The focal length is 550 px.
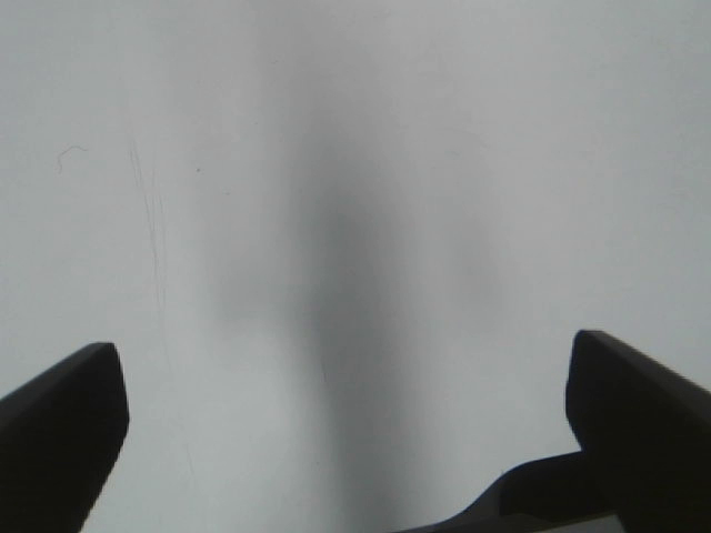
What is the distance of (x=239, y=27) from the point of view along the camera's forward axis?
1.050ft

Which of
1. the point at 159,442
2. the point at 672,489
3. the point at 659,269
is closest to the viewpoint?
the point at 672,489

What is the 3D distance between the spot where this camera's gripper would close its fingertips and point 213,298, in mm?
211

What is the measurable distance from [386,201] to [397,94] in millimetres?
64

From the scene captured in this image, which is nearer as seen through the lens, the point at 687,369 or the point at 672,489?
the point at 672,489

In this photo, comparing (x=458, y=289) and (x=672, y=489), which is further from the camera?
(x=458, y=289)

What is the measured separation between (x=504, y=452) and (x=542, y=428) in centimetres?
2.7

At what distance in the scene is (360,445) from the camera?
0.321m

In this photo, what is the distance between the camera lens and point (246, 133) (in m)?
0.319

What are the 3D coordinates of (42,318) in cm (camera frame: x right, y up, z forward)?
(-17.2, -4.2, 30.7)

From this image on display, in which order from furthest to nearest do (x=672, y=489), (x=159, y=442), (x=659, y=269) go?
(x=659, y=269)
(x=159, y=442)
(x=672, y=489)

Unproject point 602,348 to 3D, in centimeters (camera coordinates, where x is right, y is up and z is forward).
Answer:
(4.9, -2.1, 10.8)

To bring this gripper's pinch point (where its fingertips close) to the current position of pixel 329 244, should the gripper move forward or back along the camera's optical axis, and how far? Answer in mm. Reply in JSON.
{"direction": "forward", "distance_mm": 202}

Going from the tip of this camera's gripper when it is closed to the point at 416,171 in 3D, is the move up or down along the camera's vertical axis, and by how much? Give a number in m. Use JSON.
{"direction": "up", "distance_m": 0.074}

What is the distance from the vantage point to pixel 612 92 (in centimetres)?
34.0

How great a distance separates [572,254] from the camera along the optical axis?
0.336 m

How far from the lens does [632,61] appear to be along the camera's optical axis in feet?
1.121

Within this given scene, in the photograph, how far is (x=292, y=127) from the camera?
322 millimetres

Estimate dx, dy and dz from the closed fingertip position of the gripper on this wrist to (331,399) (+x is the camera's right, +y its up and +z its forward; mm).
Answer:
(-13, -60, 200)

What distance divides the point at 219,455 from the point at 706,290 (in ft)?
1.018

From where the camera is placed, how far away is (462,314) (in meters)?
0.329

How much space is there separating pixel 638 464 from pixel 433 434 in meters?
0.239

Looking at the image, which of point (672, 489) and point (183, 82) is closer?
point (672, 489)

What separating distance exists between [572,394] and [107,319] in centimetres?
26.5

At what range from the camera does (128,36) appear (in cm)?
31.4

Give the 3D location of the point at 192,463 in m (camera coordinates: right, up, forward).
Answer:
(-0.091, -0.125, 0.312)
